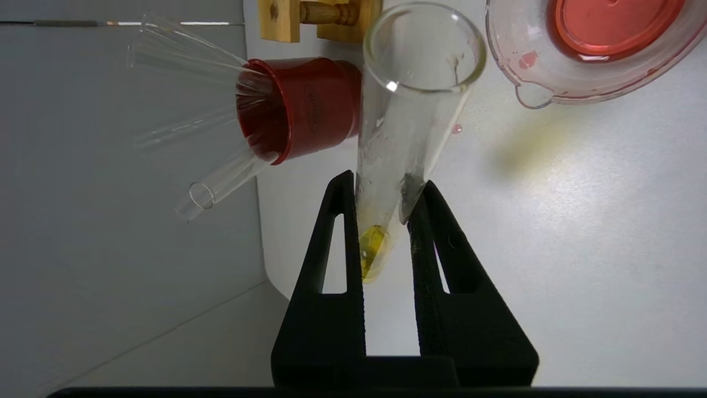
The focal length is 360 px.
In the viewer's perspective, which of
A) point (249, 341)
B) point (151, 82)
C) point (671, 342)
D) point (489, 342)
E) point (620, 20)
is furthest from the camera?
point (249, 341)

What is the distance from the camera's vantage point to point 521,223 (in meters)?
0.25

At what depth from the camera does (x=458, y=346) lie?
0.07 m

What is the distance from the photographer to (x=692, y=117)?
16.7cm

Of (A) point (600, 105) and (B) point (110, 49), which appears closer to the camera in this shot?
(A) point (600, 105)

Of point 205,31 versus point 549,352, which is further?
point 205,31

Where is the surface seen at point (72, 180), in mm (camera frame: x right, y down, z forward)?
(-294, -17, 373)

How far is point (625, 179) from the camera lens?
0.635 ft

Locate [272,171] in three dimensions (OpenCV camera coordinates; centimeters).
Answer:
(-10.5, -3.4, 48.6)

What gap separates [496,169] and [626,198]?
75 millimetres

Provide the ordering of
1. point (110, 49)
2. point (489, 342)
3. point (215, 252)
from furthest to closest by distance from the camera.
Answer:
point (215, 252) → point (110, 49) → point (489, 342)

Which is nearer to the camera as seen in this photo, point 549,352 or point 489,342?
point 489,342

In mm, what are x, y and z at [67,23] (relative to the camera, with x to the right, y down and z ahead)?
(-258, -157, 322)

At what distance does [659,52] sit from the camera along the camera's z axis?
0.551ft

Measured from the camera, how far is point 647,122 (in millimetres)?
179

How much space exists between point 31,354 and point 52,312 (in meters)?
0.06

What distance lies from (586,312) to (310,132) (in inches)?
8.92

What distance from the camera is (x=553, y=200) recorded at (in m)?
0.23

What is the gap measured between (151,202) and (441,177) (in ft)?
1.16

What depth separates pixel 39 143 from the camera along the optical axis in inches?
13.52

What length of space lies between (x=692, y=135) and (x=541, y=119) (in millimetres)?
69

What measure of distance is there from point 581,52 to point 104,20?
39.9 centimetres

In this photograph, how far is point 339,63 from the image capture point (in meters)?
0.30
